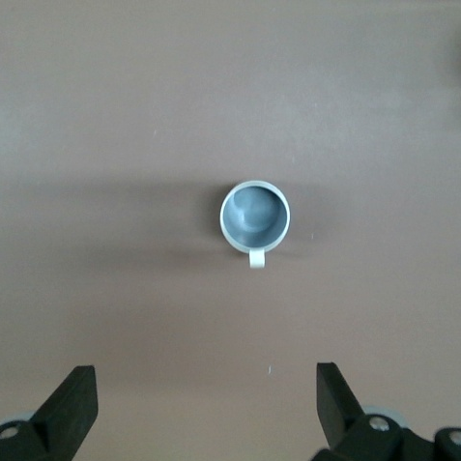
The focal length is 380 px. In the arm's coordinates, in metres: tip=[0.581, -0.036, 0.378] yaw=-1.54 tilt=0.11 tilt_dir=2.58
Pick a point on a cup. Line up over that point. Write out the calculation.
Cup: pixel (254, 216)
Spot straight below the gripper: (237, 225)
Gap right in the image: about 0.023 m
Gap up in the image: about 0.009 m
Image right, in the arm's axes = (cos(yaw), sin(yaw)) = (cos(-1.54), sin(-1.54)) = (0.031, -1.000)
Image up, in the arm's axes = (-sin(yaw), cos(yaw)) = (1.000, 0.031)
Move = gap right * image right + gap up * image up = 0.023 * (0.031, -1.000) + 0.009 * (1.000, 0.031) = (0.010, -0.023) m
Goal = tip + move = (0.581, -0.036) + (0.010, -0.023) = (0.591, -0.059) m
Distance to move = sqrt(0.010^2 + (-0.023)^2) = 0.025 m
Lined up already (within 0.02 m)? 0.025 >= 0.02, so no
